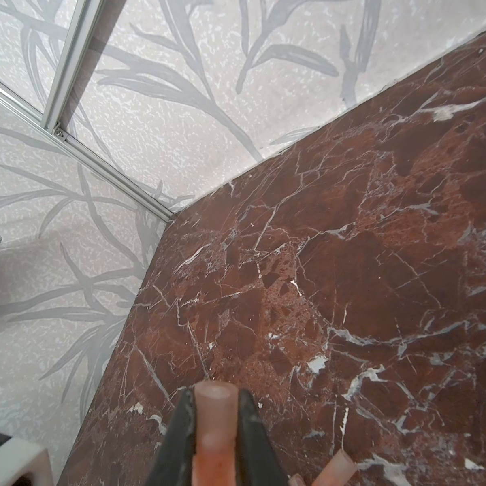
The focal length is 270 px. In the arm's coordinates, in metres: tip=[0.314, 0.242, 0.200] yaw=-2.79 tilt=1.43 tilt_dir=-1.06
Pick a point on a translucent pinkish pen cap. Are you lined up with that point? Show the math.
Translucent pinkish pen cap: pixel (215, 424)
Spot straight below the gripper: (208, 401)
Gap right in the picture ≈ 0.013 m
Gap up in the picture ≈ -0.012 m
Picture right, in the arm's axes = (cos(yaw), sin(yaw)) = (cos(-2.79), sin(-2.79)) = (-0.939, -0.344)
Picture up, in the arm's axes = (-sin(yaw), cos(yaw)) = (0.344, -0.939)
Move = gap right × picture right + gap up × picture up = 0.013 × (-0.939, -0.344) + (-0.012) × (0.344, -0.939) = (-0.016, 0.007) m
Target = tip + move = (0.314, 0.242) + (-0.016, 0.007) = (0.298, 0.249) m
Distance to move = √((-0.016)² + 0.007²) = 0.017 m
Lined up (within 0.02 m)? 0.017 < 0.02, so yes
